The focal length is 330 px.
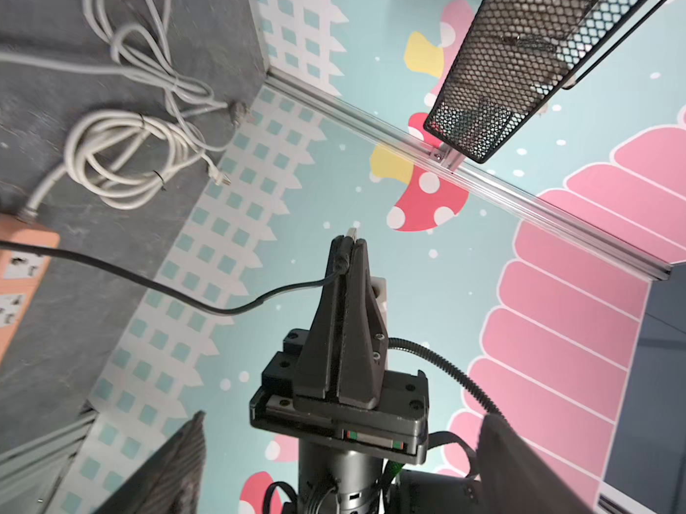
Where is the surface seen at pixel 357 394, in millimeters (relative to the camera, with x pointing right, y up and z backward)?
(7, -66, -170)

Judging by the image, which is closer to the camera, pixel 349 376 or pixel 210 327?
pixel 349 376

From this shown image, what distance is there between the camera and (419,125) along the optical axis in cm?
67.8

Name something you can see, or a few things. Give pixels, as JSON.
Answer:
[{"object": "black cable", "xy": [168, 291]}]

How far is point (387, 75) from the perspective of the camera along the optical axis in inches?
23.54

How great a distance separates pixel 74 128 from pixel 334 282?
0.327 meters

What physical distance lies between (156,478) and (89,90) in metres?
0.398

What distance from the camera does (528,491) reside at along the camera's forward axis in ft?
0.229

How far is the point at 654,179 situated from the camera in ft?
1.768

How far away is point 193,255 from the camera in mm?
678

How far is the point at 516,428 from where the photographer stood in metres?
0.652

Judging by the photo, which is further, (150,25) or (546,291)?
(546,291)

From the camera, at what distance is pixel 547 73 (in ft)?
0.837

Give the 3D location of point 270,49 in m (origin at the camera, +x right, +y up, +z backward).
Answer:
(-0.151, 0.403, -0.672)

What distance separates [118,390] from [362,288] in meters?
0.666

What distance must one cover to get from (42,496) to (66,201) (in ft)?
1.732

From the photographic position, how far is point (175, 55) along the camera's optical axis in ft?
1.371

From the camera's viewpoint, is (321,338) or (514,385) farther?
(514,385)
